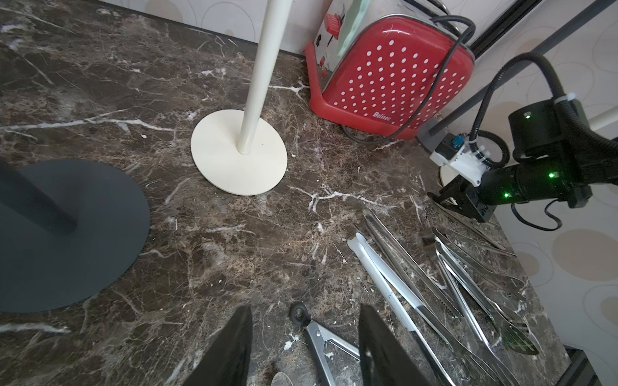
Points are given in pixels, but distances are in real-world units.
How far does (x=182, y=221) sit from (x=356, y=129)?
0.353 m

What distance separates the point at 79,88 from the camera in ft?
0.869

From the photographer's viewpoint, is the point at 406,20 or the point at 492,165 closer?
the point at 406,20

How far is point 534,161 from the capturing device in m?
0.325

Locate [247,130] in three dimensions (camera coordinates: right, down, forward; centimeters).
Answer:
(-8.0, -7.6, 28.4)

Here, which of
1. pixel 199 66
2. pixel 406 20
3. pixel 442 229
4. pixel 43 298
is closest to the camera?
pixel 43 298

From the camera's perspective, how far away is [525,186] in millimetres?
329

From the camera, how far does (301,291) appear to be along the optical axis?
0.285 meters

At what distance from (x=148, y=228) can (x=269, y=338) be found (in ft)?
0.582

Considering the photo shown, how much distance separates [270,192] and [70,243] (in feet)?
0.696

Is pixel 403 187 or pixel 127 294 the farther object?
pixel 403 187

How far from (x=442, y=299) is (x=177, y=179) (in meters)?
0.452

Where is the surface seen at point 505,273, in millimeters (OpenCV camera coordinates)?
(435, 168, 496)

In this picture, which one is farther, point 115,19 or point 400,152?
point 400,152

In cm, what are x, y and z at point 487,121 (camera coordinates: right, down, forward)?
(51.1, -19.1, 64.3)

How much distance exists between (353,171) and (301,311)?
24.5 centimetres

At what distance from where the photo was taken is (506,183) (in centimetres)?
34.9

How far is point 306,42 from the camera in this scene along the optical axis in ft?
1.677

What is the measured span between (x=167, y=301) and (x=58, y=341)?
78 mm

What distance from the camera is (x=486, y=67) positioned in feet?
2.100

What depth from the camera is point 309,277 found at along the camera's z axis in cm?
29.8

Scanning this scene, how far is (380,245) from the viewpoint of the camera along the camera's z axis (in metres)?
0.371

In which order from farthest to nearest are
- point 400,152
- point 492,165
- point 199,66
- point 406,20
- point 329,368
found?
point 400,152, point 492,165, point 199,66, point 406,20, point 329,368
